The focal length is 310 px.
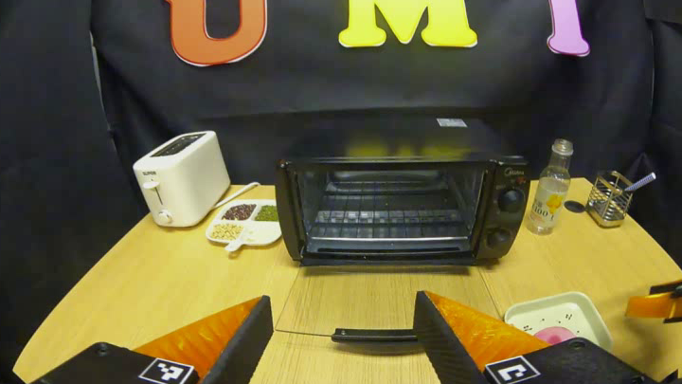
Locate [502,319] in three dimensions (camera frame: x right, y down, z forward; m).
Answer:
(0.198, 0.183, 0.307)

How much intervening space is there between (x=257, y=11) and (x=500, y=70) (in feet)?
1.95

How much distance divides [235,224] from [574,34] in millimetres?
946

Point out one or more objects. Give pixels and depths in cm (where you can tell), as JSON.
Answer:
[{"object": "small bottle", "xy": [550, 188], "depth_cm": 39.8}, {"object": "black electric oven", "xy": [402, 208], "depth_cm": 48.4}, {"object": "white square plate", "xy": [560, 318], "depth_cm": 27.7}, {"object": "white toaster", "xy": [181, 178], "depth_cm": 48.1}, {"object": "metal holder", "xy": [610, 197]}]

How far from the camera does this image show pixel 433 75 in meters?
0.62

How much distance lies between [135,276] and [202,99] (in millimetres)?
482

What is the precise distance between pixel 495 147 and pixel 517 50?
43.8cm

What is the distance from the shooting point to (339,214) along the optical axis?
1.563 ft

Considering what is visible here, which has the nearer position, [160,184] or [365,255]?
[365,255]

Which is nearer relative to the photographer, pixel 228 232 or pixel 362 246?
pixel 362 246

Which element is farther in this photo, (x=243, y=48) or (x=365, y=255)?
(x=243, y=48)

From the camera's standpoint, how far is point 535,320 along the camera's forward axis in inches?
11.29

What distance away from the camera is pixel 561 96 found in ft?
1.95

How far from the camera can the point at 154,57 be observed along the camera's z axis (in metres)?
0.57

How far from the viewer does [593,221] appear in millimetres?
436

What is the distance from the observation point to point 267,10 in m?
0.56

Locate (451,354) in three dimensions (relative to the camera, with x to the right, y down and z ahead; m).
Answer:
(0.041, 0.071, 0.095)

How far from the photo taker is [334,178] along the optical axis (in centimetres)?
56.5
